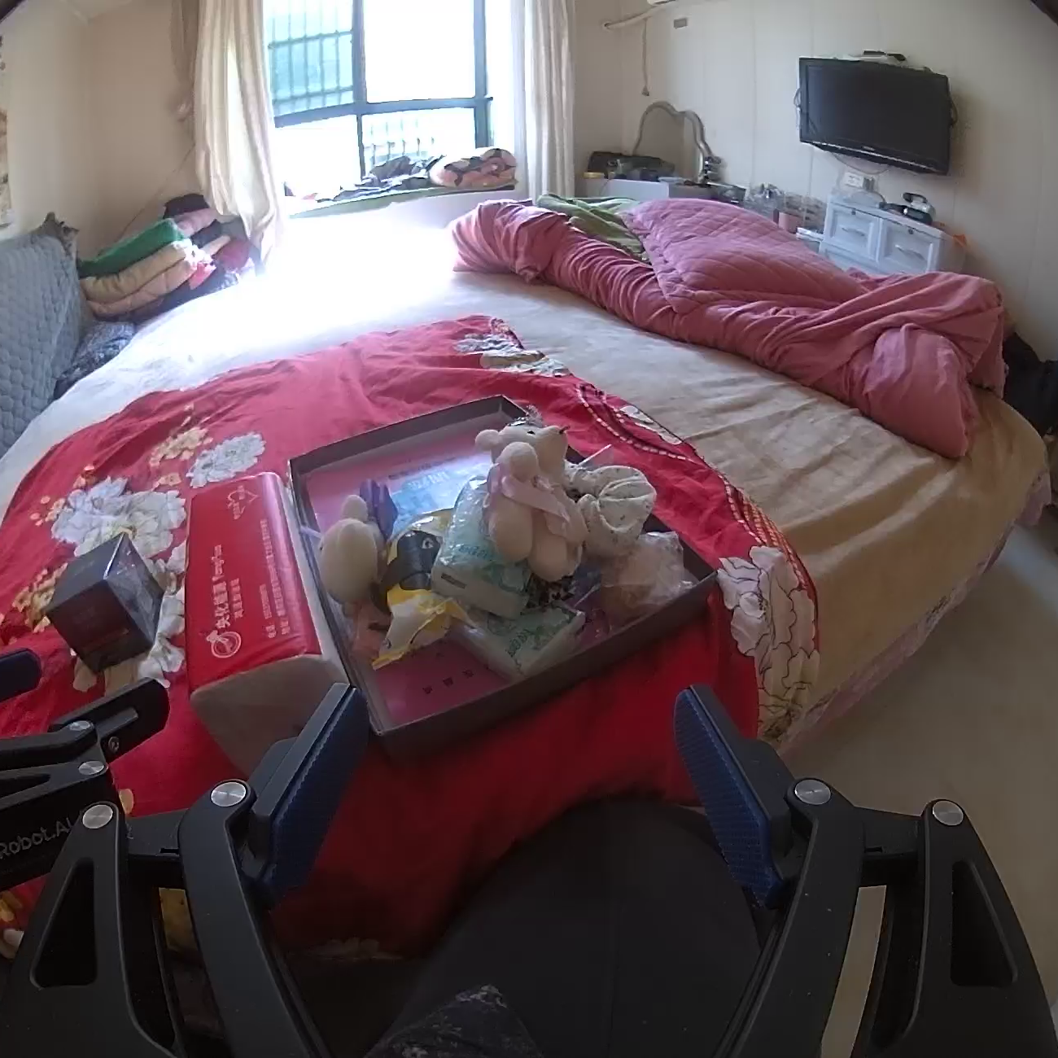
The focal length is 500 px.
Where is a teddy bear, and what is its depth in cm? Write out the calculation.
Pixel: (533, 519)
Endpoints: (486, 512), (567, 495)
Size in pixels = √((567 - 486)² + (512 - 495)²) = 83 px
Real size ≈ 4.2 cm
Distance = focal length × real size / size in pixels = 500 × 4.2 / 83 = 25.3 cm
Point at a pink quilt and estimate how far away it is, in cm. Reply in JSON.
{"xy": [894, 347], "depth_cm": 50.7}
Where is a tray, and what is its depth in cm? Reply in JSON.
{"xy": [424, 453], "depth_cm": 46.1}
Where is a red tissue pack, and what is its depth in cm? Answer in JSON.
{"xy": [261, 648], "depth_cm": 20.2}
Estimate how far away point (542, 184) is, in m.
2.42
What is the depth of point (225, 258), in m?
1.71
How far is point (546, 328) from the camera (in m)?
0.77
